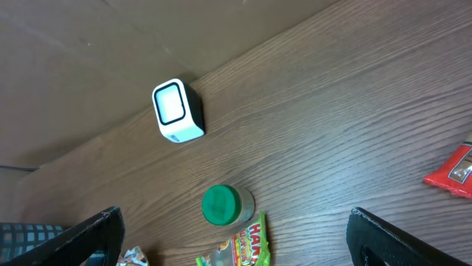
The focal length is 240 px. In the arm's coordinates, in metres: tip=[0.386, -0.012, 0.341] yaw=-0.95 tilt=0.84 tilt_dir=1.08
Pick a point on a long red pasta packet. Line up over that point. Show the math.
Long red pasta packet: pixel (450, 178)
Going straight down, the gripper lands at: (328, 209)
Error right in the picture ≈ 0.158 m
Error up in the picture ≈ 0.041 m
Picture right, in the arm's axes = (cos(yaw), sin(yaw)) = (cos(-0.95), sin(-0.95)) = (0.582, -0.813)
Picture up, in the arm's axes = (-sin(yaw), cos(yaw)) = (0.813, 0.582)
Move = error right · picture right + error up · picture up = 0.158 · (0.582, -0.813) + 0.041 · (0.813, 0.582) = (0.125, -0.105) m
Target = tip + move = (0.386, -0.012) + (0.125, -0.105) = (0.511, -0.117) m
Distance to move = √(0.125² + (-0.105)²) = 0.163 m
Lined up already (within 0.02 m)? 0.163 ≥ 0.02, so no
